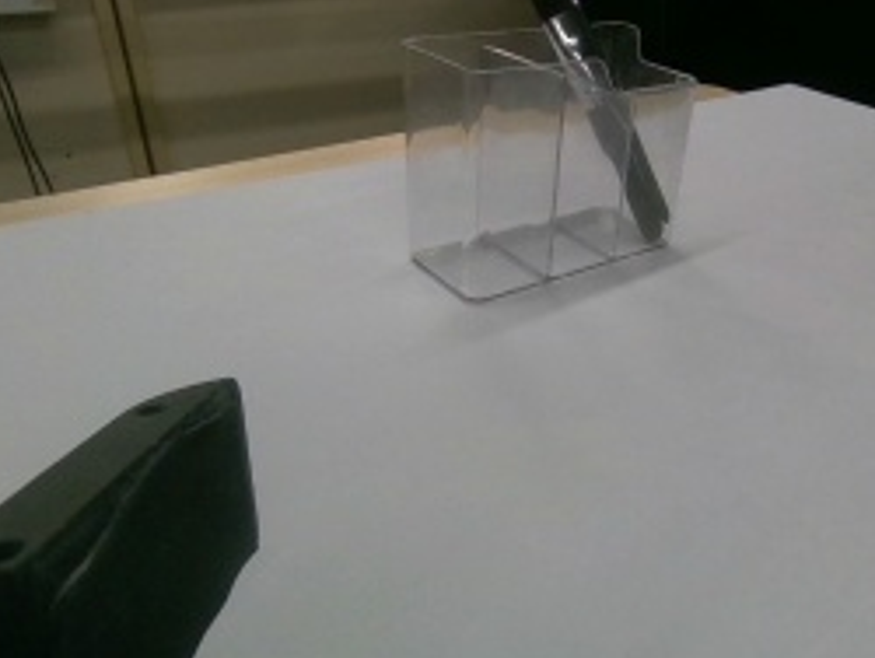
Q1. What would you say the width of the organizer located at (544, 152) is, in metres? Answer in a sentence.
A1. To fit around the organizer located at (544, 152), the fingers should spread 0.133m.

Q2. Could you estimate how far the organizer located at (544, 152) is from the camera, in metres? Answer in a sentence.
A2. The distance from the camera to the organizer located at (544, 152) is 0.317m.

